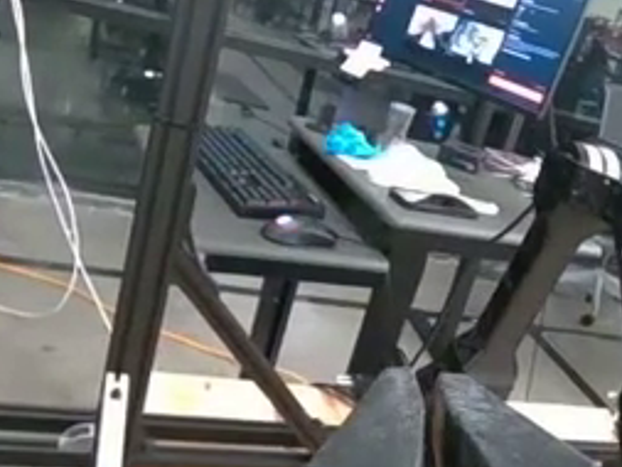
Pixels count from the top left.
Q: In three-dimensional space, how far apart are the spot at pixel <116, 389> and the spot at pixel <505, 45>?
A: 96.1 centimetres
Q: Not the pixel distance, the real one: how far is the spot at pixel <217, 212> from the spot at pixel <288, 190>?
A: 16.1 centimetres
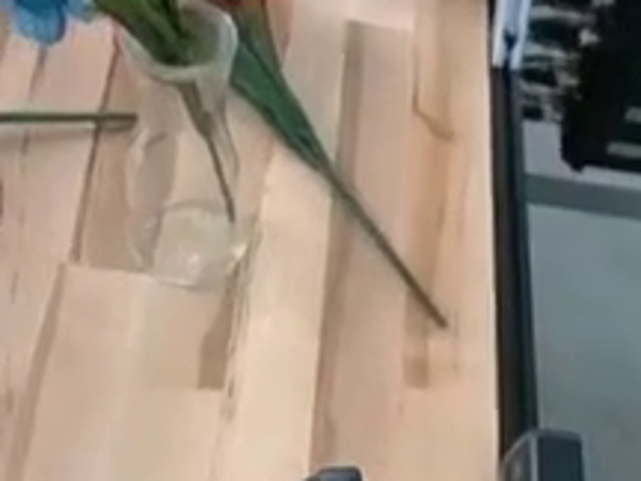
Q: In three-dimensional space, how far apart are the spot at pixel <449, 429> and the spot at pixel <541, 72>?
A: 40.5 centimetres
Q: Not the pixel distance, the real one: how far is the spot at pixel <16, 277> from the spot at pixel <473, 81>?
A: 30.4 centimetres
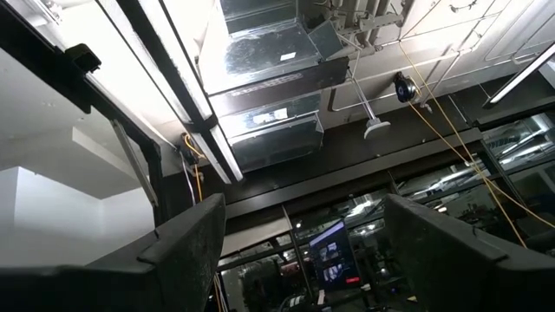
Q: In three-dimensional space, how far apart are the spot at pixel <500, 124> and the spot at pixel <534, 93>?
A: 63.3 centimetres
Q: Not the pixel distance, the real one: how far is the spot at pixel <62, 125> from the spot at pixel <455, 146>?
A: 454.5 centimetres
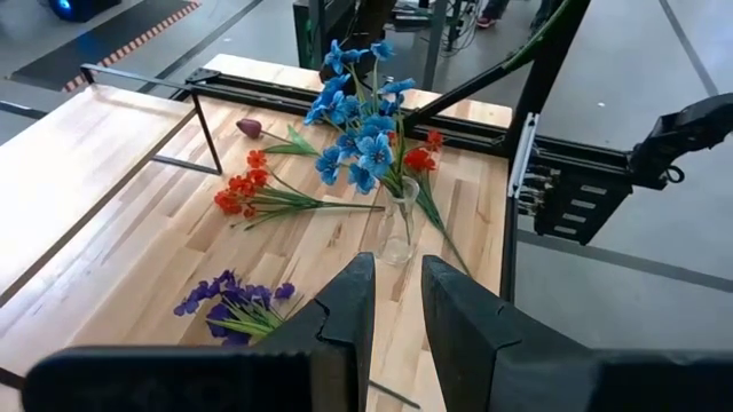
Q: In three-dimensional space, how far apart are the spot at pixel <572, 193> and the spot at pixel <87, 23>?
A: 369.7 centimetres
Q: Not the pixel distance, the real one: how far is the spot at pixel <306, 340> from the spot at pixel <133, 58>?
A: 319.2 centimetres
